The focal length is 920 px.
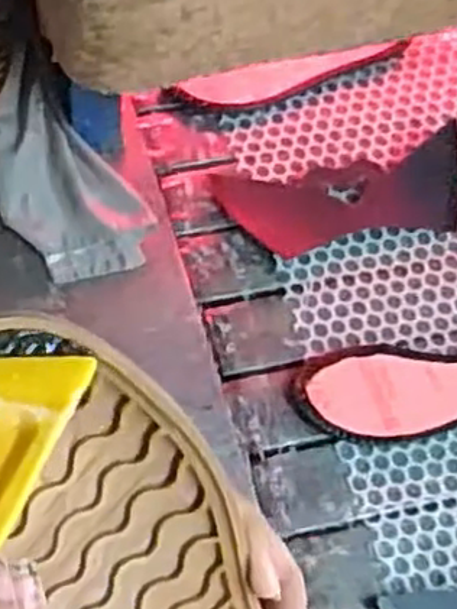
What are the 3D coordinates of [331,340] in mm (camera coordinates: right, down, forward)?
(81, 30, 747)

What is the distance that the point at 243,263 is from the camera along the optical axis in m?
0.77

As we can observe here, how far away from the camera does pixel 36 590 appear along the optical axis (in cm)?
21.7

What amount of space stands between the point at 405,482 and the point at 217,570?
1.418 ft

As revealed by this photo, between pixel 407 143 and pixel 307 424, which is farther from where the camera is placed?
pixel 407 143

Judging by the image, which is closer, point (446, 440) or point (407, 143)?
point (446, 440)

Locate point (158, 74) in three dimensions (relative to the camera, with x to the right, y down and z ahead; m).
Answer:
(-0.051, -0.162, 0.660)

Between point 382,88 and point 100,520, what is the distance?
67.0 cm

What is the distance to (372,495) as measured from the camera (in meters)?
0.69

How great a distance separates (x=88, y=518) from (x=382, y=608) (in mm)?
439

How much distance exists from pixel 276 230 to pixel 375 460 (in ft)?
0.68

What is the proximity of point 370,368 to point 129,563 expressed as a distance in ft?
1.57

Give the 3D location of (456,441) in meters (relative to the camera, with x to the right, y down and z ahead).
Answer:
(0.170, 0.105, 0.713)

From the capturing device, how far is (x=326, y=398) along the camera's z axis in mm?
715

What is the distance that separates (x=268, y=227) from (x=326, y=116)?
0.13 m

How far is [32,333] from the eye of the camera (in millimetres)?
237

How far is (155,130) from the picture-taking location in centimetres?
83.0

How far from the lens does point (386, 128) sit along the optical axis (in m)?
0.84

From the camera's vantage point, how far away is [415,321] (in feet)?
2.51

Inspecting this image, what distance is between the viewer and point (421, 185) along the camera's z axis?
81.9cm
